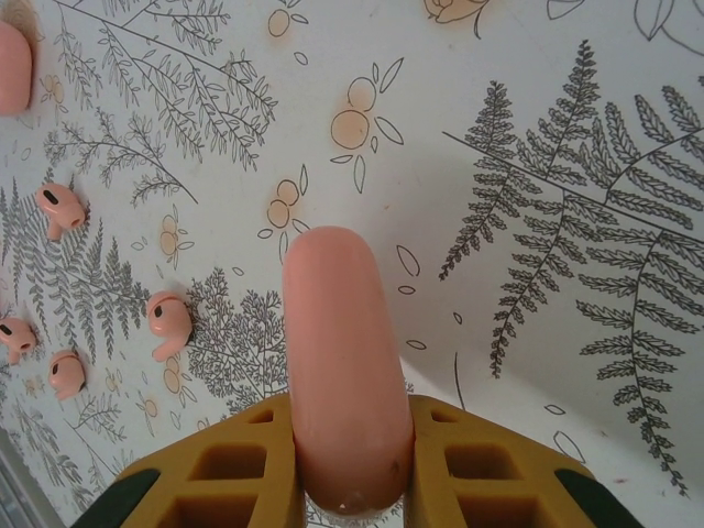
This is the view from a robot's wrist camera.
Prompt: If you swept your eyes down from the top edge of the picture, which of the glossy salmon-pink plastic earbud located at x=167, y=312 or the matt floral-print table covering located at x=509, y=145 would you come to first? Answer in JSON.
Response: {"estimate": "the matt floral-print table covering"}

Prompt: Which of the matt floral-print table covering located at x=509, y=145 or the glossy salmon-pink plastic earbud located at x=167, y=312 would a ball rolled straight from the camera at constant speed hit first, if aimed at each in turn? Answer in JSON.
Response: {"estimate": "the matt floral-print table covering"}

Prompt: Which of the matt floral-print table covering located at x=509, y=145 or the glossy salmon-pink plastic earbud located at x=167, y=312 would a wiper moving upward from the image's bottom border reach sooner? Answer in JSON.
Response: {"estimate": "the glossy salmon-pink plastic earbud"}

Prompt: In a camera frame with z pointing forward, is the z-offset from the glossy salmon-pink plastic earbud located at x=167, y=312 to the matt floral-print table covering located at x=509, y=145 positive or negative? Answer in JSON.
Response: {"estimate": "negative"}

Prompt: To swap the matt floral-print table covering located at x=509, y=145 and the glossy salmon-pink plastic earbud located at x=167, y=312, which way should someone at the camera slide the glossy salmon-pink plastic earbud located at x=167, y=312, left or right? Answer in JSON.
Response: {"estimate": "right"}

Prompt: If the glossy salmon-pink plastic earbud located at x=167, y=312 and the matt floral-print table covering located at x=509, y=145 swapped places, which way would the matt floral-print table covering located at x=509, y=145 have to move across the image, right or left? Answer in JSON.
Response: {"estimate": "left"}

